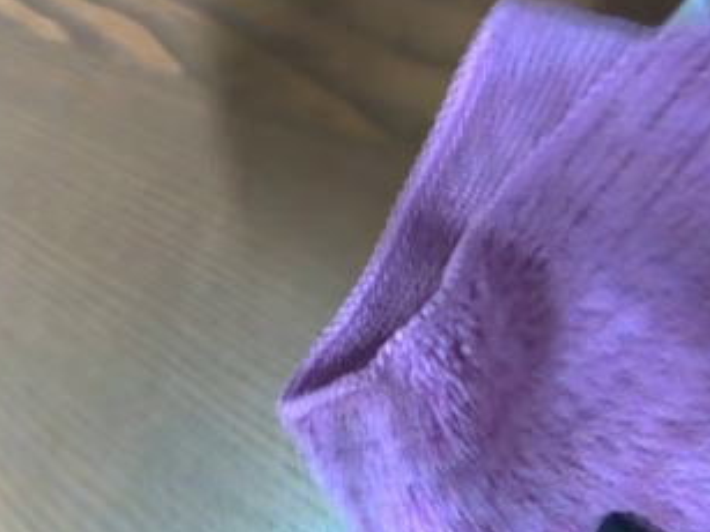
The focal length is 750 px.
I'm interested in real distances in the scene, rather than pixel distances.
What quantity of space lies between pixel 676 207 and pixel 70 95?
0.210 meters

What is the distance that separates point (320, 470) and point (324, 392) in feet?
0.051

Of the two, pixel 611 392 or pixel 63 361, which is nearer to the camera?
pixel 611 392

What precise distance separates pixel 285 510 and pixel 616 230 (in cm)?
11.6

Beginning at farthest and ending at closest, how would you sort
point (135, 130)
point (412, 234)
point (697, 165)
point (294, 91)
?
point (135, 130) → point (294, 91) → point (412, 234) → point (697, 165)

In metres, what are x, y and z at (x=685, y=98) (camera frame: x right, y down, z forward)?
(0.050, -0.026, 0.122)

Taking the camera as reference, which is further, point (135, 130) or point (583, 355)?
point (135, 130)

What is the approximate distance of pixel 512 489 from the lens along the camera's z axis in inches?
5.13

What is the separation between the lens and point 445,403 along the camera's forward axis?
0.128 metres

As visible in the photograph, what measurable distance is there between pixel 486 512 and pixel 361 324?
0.127ft

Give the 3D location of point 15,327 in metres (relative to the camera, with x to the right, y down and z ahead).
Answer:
(-0.123, 0.022, 0.258)

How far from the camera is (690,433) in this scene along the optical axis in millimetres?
122

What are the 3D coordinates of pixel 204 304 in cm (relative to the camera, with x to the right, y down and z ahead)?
(-4.5, 1.1, 21.9)

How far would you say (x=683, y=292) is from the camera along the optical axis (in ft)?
0.403

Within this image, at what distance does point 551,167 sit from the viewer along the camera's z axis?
0.132 meters

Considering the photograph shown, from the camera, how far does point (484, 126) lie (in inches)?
5.49

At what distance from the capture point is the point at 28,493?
0.800ft

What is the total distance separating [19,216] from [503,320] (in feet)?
0.660

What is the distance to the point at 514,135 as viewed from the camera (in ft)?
0.451

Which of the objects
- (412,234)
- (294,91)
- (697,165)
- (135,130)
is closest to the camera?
(697,165)

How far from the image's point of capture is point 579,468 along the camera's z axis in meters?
0.129

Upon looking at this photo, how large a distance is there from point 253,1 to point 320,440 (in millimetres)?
143

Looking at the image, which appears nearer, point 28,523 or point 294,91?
point 294,91
